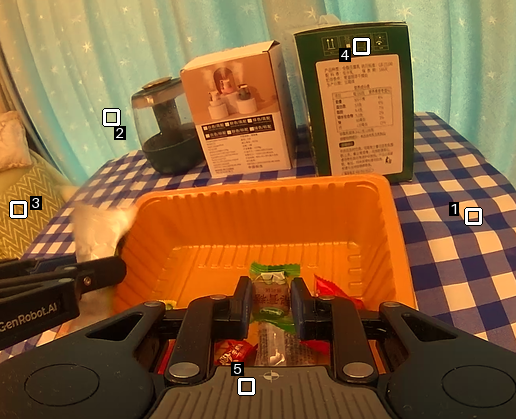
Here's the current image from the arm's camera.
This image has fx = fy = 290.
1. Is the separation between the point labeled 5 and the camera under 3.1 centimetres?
No
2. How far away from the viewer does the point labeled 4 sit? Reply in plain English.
From the lens, the point labeled 4 is about 26.5 centimetres away.
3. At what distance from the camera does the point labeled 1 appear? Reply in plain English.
The point labeled 1 lies at roughly 27.4 centimetres from the camera.
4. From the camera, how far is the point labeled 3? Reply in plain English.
Along the camera's viewing axis, the point labeled 3 is 90.9 centimetres out.
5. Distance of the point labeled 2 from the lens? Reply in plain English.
The point labeled 2 sits 91.0 centimetres from the camera.
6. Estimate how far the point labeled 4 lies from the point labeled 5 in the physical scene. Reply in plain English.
The Euclidean distance from the point labeled 5 to the point labeled 4 measures 31.7 centimetres.
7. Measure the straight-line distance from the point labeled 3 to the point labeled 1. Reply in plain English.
From the point labeled 3 to the point labeled 1 it is 136.9 centimetres.
